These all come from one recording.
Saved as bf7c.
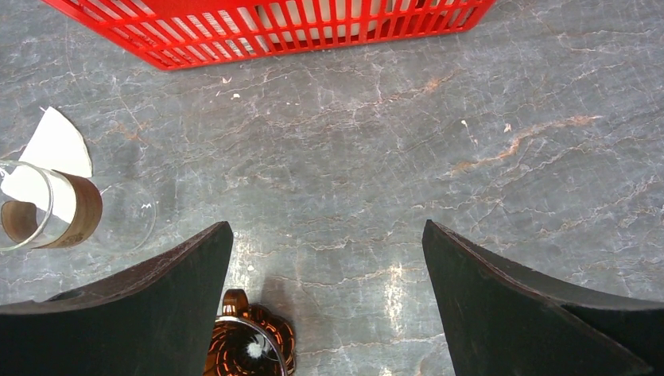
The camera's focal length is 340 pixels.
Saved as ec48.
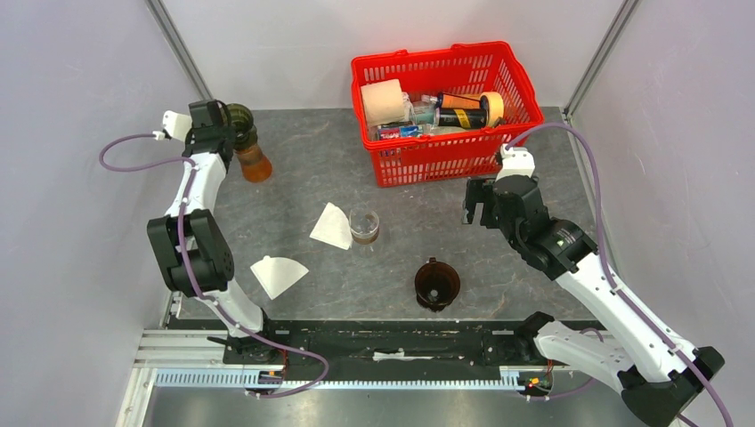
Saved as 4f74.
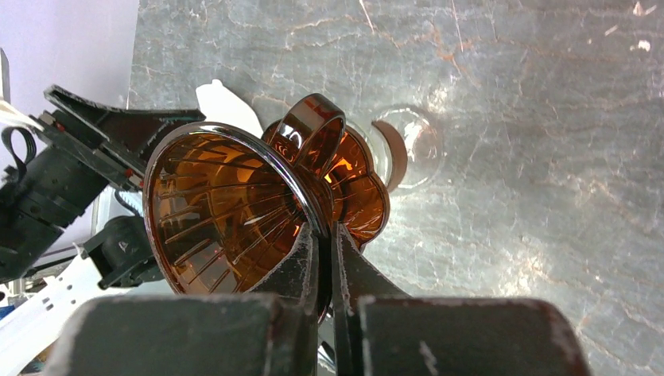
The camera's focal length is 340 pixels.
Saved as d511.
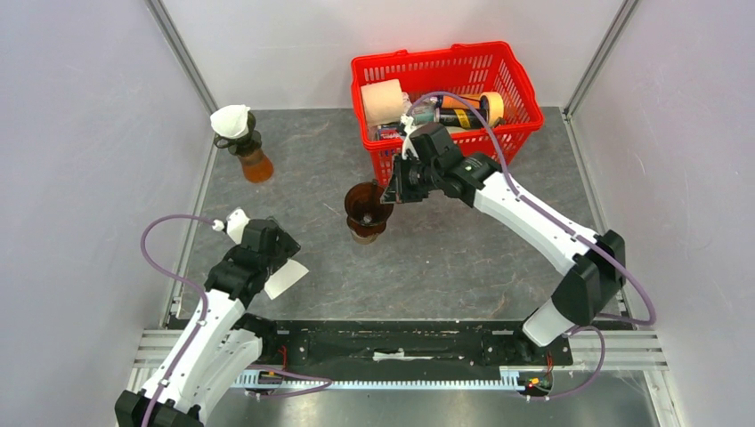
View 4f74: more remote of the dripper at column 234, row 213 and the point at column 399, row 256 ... The point at column 399, row 256
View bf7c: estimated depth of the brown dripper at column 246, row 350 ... 0.364 m
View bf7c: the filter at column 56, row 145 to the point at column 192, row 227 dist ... 0.207 m
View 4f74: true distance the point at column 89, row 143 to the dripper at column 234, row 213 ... 0.179 m
